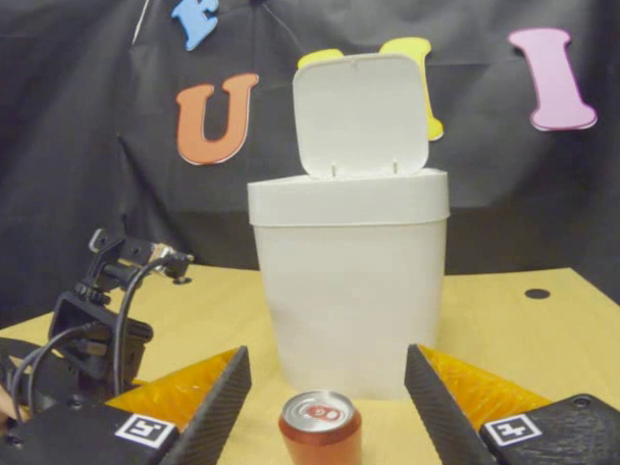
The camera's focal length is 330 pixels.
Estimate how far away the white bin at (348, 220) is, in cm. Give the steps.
True size: about 18.4 cm
Opposite edges: (254, 227), (445, 227)
Size in the image = 445 - 254 = 191 px
Distance = focal length * true size / size in the image = 330 * 18.4 / 191 = 31.8 cm
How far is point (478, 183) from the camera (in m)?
0.698
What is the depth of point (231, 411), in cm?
10.8
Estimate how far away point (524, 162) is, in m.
0.645
